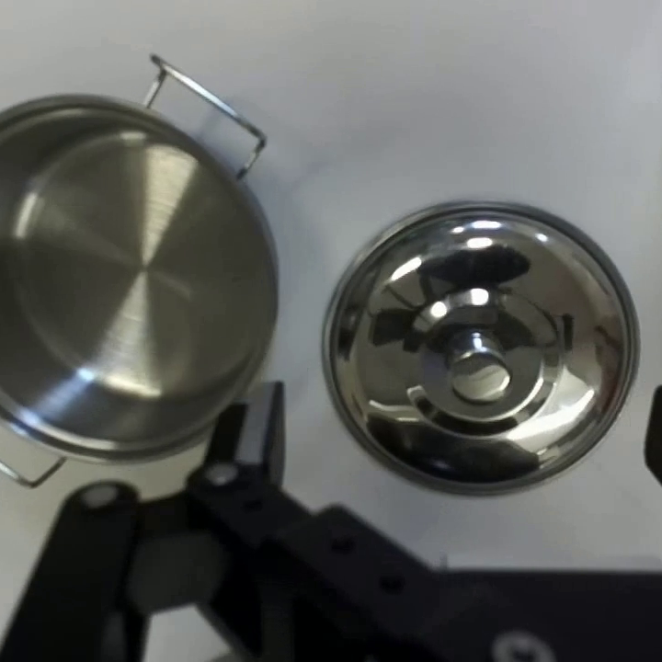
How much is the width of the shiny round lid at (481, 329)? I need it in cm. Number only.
9.4
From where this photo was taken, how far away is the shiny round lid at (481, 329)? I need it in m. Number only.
0.202
